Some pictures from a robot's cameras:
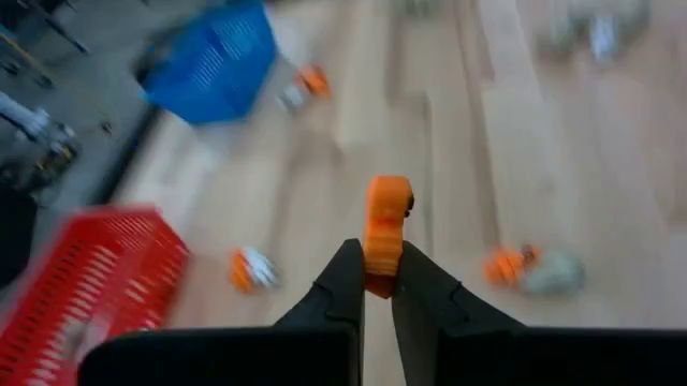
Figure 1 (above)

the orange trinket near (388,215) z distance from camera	3.6 in
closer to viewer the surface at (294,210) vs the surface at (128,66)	the surface at (294,210)
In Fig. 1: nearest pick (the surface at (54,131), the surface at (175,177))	the surface at (175,177)
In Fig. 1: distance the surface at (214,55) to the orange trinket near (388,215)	18.6 in
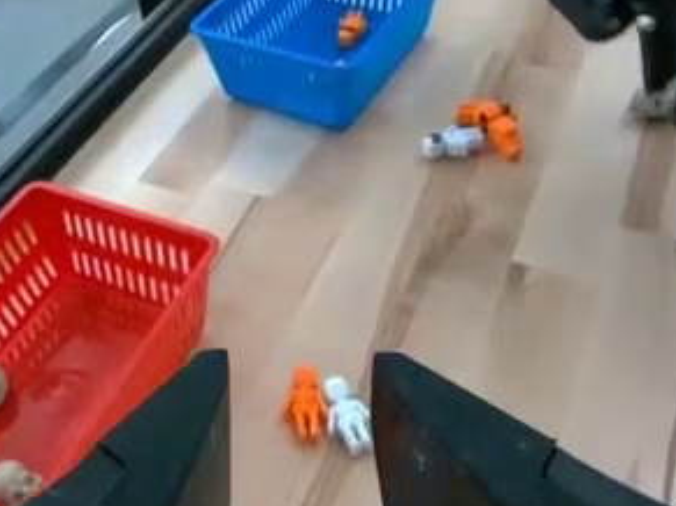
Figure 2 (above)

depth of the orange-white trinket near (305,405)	13.1 in
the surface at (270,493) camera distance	12.4 in
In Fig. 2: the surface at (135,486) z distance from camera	2.5 in
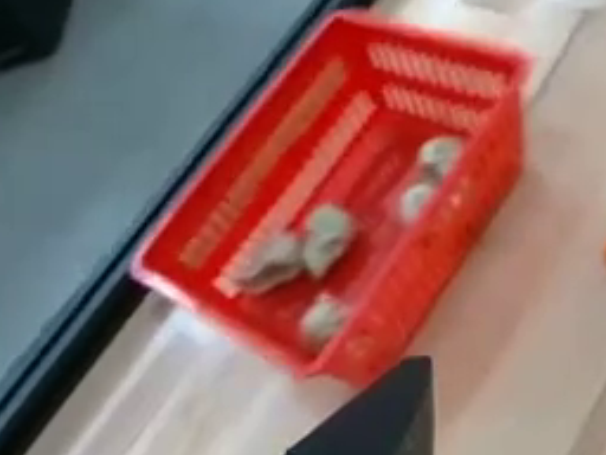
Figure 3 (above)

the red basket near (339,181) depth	15.0 in
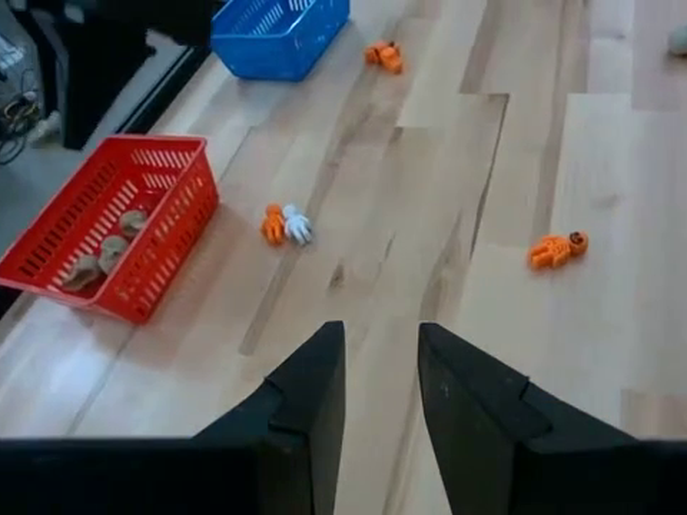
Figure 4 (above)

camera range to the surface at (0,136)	98.2 in
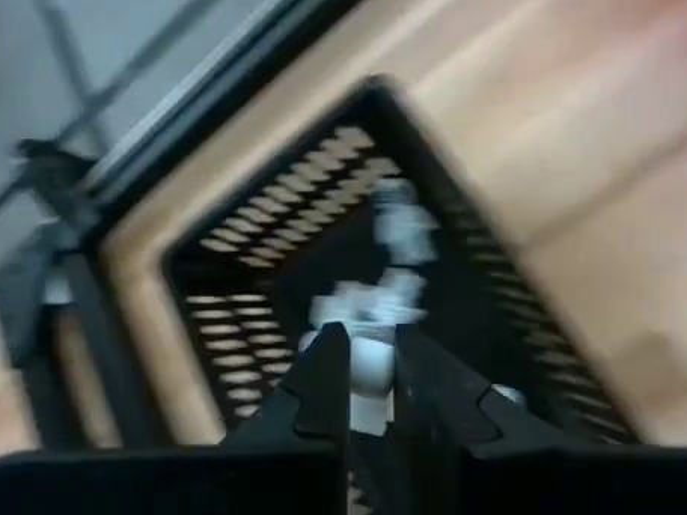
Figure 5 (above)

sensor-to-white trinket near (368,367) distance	4.1 in
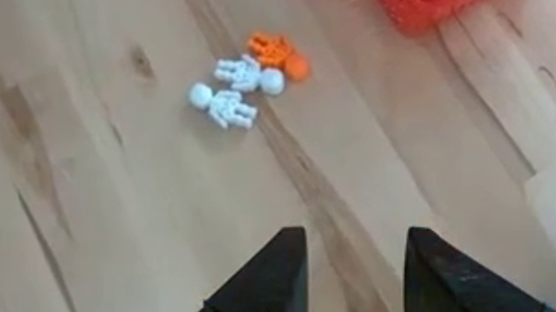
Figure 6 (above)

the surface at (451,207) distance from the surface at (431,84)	2.6 in
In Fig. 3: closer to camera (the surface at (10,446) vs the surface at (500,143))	the surface at (500,143)
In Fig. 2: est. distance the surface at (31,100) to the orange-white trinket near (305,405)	72.6 in
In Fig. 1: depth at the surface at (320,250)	10.4 in
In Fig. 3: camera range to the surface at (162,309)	15.8 in
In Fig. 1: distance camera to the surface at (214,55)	18.7 in
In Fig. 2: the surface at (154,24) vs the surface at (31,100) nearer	the surface at (154,24)
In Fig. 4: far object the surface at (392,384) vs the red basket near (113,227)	the red basket near (113,227)
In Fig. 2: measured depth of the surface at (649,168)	17.4 in
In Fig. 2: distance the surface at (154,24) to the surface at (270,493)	14.1 in
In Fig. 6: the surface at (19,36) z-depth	12.9 in
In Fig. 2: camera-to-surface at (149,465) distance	2.7 in
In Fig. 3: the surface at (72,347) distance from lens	15.5 in
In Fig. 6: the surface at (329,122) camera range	12.2 in
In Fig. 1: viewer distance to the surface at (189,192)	14.2 in
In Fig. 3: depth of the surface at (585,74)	13.8 in
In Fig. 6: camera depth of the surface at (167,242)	11.6 in
